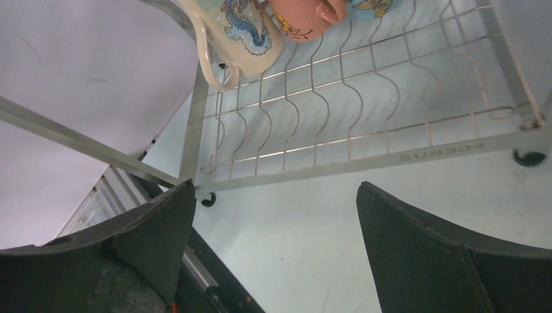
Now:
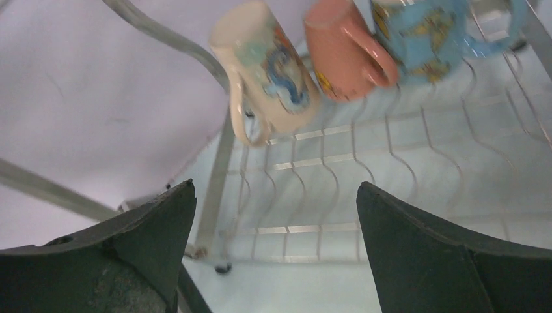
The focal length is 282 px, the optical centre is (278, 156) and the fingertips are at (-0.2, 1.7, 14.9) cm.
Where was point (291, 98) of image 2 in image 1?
[254, 40]
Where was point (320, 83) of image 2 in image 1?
[281, 26]
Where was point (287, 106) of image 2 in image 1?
[250, 49]
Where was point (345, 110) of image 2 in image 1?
[305, 49]
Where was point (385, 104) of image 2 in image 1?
[339, 40]
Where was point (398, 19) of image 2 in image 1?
out of view
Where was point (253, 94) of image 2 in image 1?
[217, 39]
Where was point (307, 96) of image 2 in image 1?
[269, 38]
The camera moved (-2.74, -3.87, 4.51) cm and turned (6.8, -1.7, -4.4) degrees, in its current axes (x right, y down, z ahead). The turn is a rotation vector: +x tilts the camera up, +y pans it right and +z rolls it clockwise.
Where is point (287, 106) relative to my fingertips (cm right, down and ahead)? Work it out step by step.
In image 1: (250, 49)
Lens distortion: small
Without the rotation = (250, 49) rotated by (-6.8, 1.7, 4.4) degrees = (266, 85)
Shift in x = 266 - 287 = -21 px
Pixels from centre = 266 - 278 = -12 px
Depth = (focal length * move right - pixels from centre * move ahead) / shift = (282 * (-2.74) - (-12) * 4.51) / (-21) = (-772.68 - (-54.12)) / (-21) = -718.56 / (-21) = 34.2 cm
Right of the camera = (x - centre x) * depth / focal length = (287 - 278) * 34.2 / 282 = 1.1 cm
Down from the camera = (y - centre y) * depth / focal length = (106 - 156) * 34.2 / 282 = -6.1 cm
Offset = (right, down, depth) - fingertips = (1.1, -6.1, 34.2) - (-0.2, 1.7, 14.9) = (1.3, -7.8, 19.3) cm
If I closed now, would that point be between the fingertips? no
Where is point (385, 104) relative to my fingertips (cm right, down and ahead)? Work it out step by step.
In image 1: (339, 40)
Lens distortion: small
Without the rotation = (339, 40) rotated by (-6.8, 1.7, 4.4) degrees = (352, 82)
Shift in x = 352 - 385 = -33 px
Pixels from centre = 352 - 278 = 74 px
Depth = (focal length * move right - pixels from centre * move ahead) / shift = (282 * (-2.74) - 74 * 4.51) / (-33) = (-772.68 - 333.74) / (-33) = -1106.42 / (-33) = 33.5 cm
Right of the camera = (x - centre x) * depth / focal length = (385 - 278) * 33.5 / 282 = 12.7 cm
Down from the camera = (y - centre y) * depth / focal length = (104 - 156) * 33.5 / 282 = -6.2 cm
Offset = (right, down, depth) - fingertips = (12.7, -6.2, 33.5) - (-0.2, 1.7, 14.9) = (12.9, -7.9, 18.6) cm
If I closed now, would that point be between the fingertips? no
